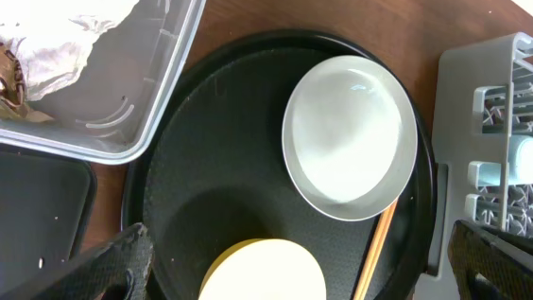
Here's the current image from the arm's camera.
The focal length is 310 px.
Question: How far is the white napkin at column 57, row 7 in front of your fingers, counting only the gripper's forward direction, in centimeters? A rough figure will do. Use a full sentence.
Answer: To be level with the white napkin at column 57, row 7, the gripper must still advance 17 cm.

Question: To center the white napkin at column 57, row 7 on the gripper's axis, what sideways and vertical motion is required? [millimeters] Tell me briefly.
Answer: Move 179 mm left and 55 mm up.

